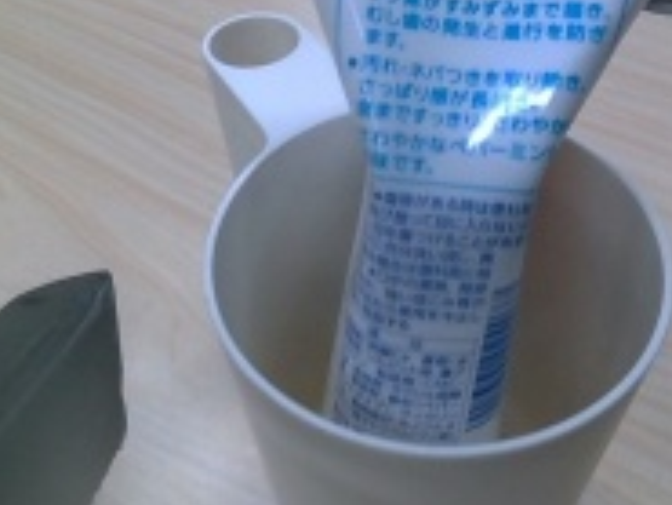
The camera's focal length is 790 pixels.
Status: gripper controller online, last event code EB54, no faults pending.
**Question:** How far are the handle at pixel (x=263, y=78) and point (x=310, y=143) from each other? I need it in inches.
**Answer:** ~0.8 in

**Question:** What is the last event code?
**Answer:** EB54

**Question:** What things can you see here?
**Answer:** A cup, a printed tube, a wooden-looking surface, a dark gripper tip

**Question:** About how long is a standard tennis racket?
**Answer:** A standard adult tennis racket is about 69 centimetres (27 inches) long.

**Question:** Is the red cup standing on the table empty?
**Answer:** The cup is white, and it holds a tube.

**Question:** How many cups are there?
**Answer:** One

